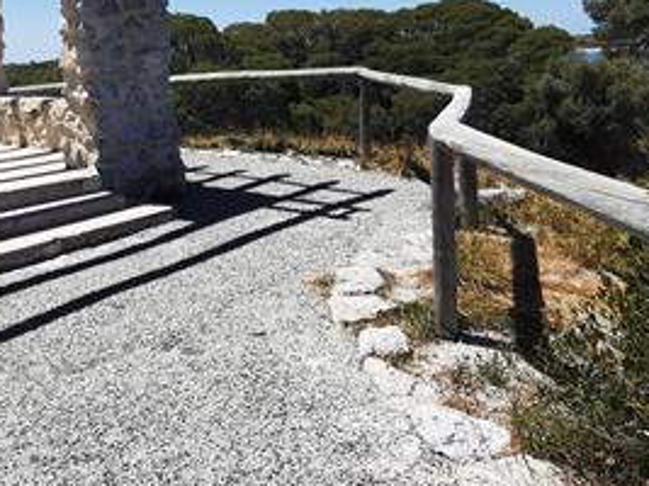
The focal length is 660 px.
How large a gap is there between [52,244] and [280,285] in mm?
1791

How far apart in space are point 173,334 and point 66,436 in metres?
0.96

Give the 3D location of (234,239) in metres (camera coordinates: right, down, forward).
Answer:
(-0.71, -0.04, 5.15)

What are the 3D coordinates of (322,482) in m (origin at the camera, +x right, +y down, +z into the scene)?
(-0.04, 0.80, 2.55)

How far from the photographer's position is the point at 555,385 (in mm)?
3064

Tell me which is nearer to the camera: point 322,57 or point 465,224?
point 465,224

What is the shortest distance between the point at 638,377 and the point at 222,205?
4308 millimetres

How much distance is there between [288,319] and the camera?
12.6 feet

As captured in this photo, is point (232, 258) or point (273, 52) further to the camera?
point (273, 52)

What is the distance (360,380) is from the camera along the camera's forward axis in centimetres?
324

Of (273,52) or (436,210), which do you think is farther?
(273,52)

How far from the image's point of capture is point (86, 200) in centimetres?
545

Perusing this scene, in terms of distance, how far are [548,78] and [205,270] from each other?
13280mm

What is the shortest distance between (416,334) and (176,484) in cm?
150

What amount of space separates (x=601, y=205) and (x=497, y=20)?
24.3 metres

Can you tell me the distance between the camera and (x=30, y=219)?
4.95 metres

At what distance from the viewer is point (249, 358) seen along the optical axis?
3398mm

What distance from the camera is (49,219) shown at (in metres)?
5.10

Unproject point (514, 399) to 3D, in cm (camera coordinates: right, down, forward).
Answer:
(71, 58, 302)

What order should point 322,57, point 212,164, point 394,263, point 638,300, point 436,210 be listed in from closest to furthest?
point 638,300, point 436,210, point 394,263, point 212,164, point 322,57

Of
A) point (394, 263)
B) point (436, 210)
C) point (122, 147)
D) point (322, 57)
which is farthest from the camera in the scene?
point (322, 57)

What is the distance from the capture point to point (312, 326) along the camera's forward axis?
12.3 feet

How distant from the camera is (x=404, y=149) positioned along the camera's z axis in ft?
26.6
